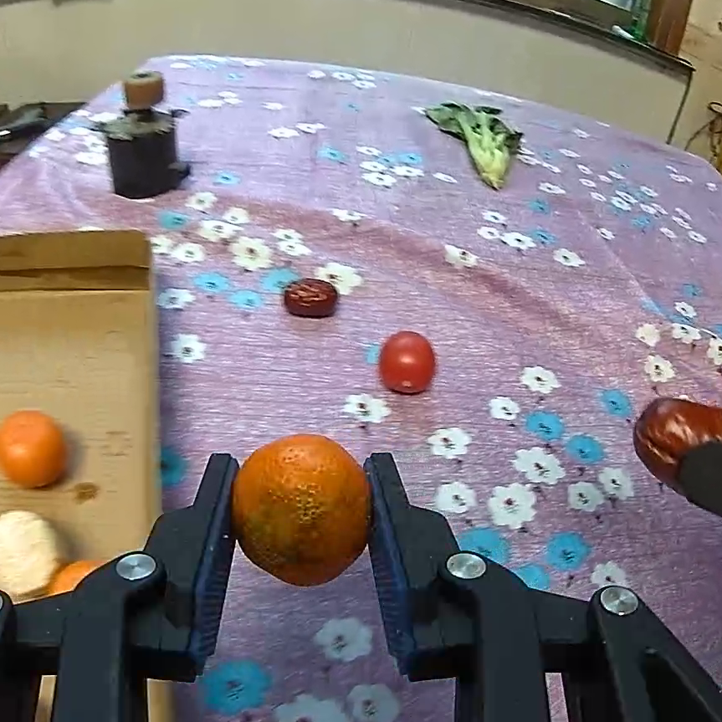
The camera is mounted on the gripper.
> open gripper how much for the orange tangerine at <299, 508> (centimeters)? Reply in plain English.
About 2.9cm across.
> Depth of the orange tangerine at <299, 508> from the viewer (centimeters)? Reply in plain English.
It's roughly 9.6cm from the lens.
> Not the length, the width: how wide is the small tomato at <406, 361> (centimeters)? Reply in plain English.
My estimate is 2.9cm.
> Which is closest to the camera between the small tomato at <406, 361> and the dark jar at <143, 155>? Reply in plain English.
The small tomato sits closer.
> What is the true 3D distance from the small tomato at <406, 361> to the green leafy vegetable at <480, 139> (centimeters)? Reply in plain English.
The distance is about 33.1cm.
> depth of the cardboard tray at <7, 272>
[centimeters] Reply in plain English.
27.2cm from the camera.
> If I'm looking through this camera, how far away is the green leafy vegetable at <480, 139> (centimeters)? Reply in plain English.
46.6cm or so.
